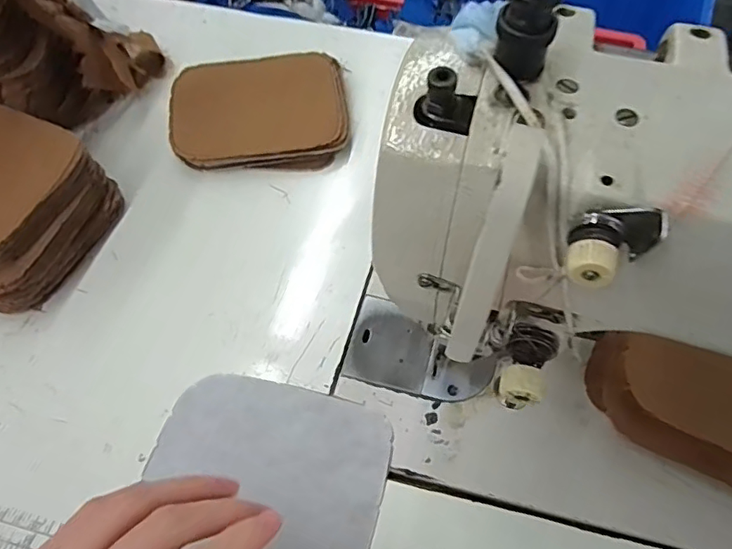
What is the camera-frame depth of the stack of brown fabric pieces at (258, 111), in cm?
47.9
